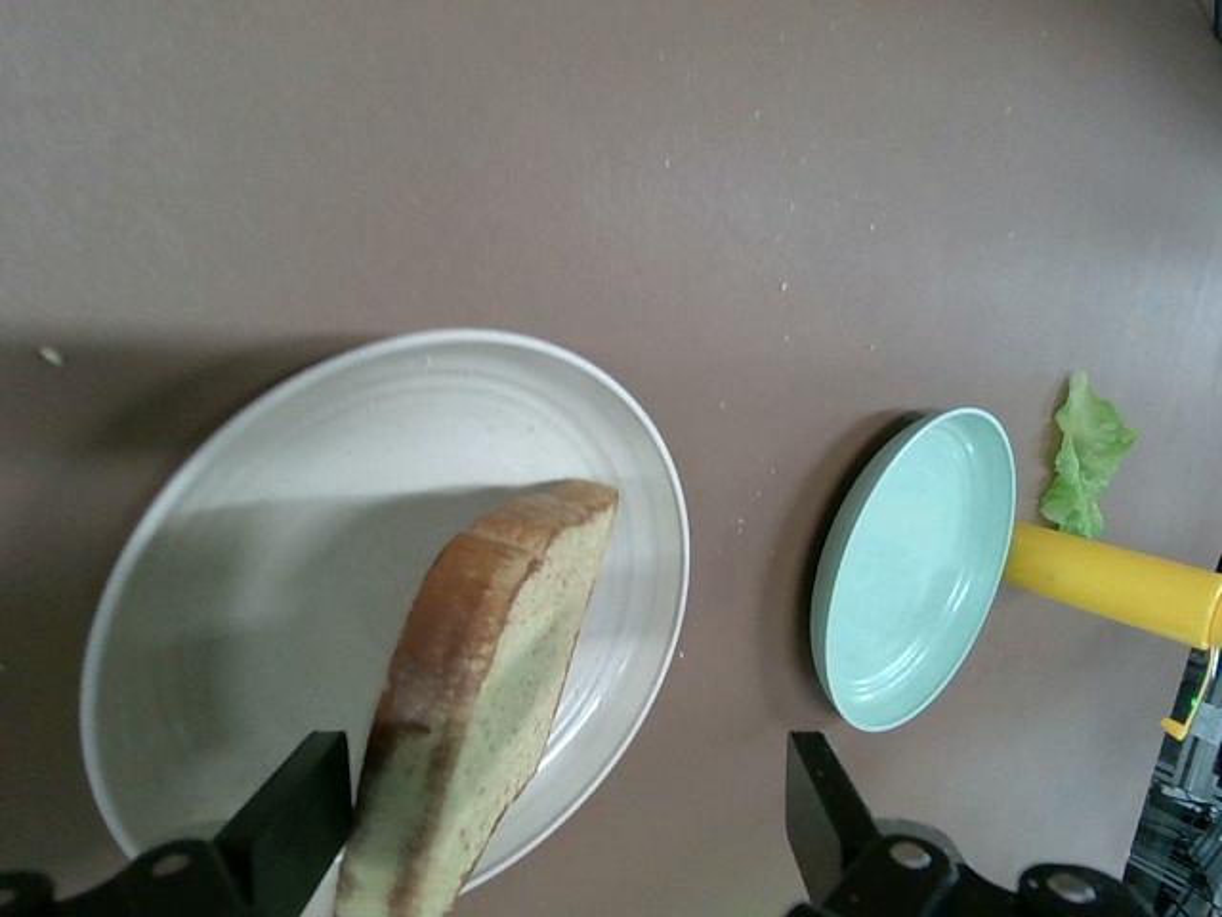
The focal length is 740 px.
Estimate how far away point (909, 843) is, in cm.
10.5
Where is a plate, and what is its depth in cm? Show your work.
Pixel: (919, 535)
Edge pixels: (847, 718), (975, 409)
Size in pixels = sqrt((975 - 847)**2 + (718 - 409)**2) = 334 px
True size ~ 19.8 cm
Depth = focal length * true size / size in pixels = 740 * 19.8 / 334 = 43.9 cm
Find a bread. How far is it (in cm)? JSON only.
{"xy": [478, 673], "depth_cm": 14.6}
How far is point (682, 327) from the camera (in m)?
0.31
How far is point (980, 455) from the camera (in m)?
0.47
